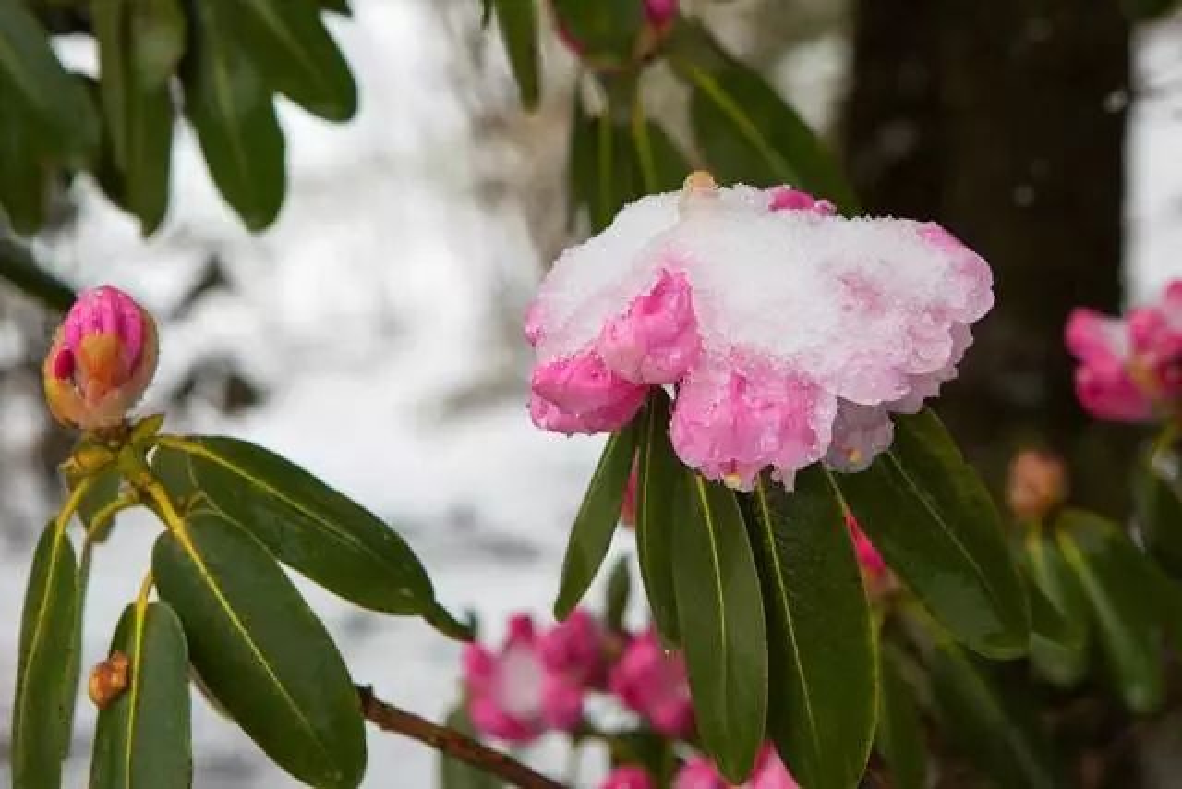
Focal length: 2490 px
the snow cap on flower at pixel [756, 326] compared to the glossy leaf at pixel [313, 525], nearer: The snow cap on flower
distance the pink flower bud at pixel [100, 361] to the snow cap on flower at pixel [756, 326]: 19.1 centimeters
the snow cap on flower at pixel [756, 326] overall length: 11.4 centimeters
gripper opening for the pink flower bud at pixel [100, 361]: 2.9 centimeters
